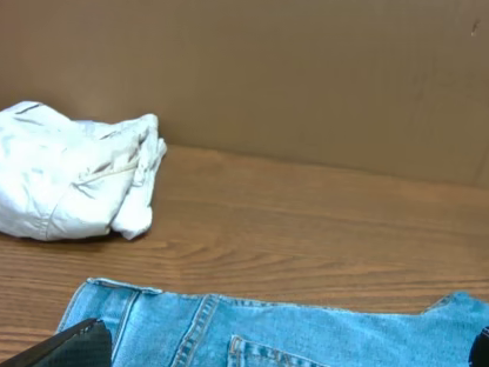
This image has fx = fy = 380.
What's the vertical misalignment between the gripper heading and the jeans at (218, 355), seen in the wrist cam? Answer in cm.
14.1 cm down

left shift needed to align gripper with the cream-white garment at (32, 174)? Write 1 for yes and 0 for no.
1

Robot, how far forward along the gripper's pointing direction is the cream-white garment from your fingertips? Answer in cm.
26.5 cm

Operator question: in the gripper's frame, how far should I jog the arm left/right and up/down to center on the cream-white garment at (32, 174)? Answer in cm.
25.1 cm left; 6.0 cm down

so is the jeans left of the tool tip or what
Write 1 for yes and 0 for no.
1

